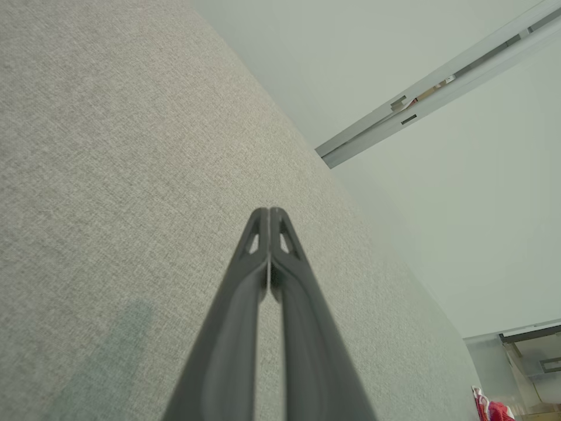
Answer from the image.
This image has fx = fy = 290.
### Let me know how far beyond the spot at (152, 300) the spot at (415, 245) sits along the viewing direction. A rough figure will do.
roughly 30 inches

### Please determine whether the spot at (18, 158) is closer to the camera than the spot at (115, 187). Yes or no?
yes

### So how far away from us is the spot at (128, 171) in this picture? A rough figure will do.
roughly 7 inches

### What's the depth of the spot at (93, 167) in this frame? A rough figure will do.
roughly 6 inches

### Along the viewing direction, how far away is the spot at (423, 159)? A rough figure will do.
roughly 29 inches

